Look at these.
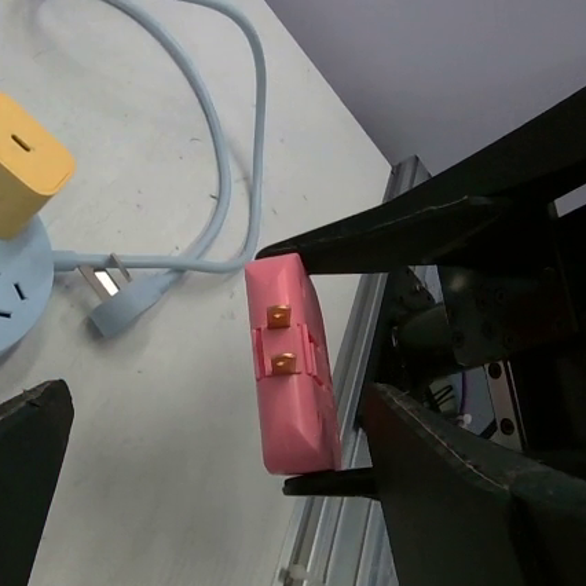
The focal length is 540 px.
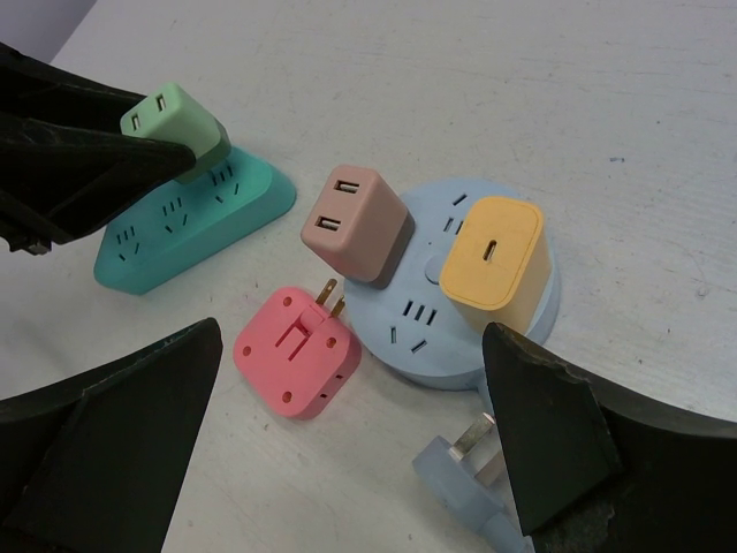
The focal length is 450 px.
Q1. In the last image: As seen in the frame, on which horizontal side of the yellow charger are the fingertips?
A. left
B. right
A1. A

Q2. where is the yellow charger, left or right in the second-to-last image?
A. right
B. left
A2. B

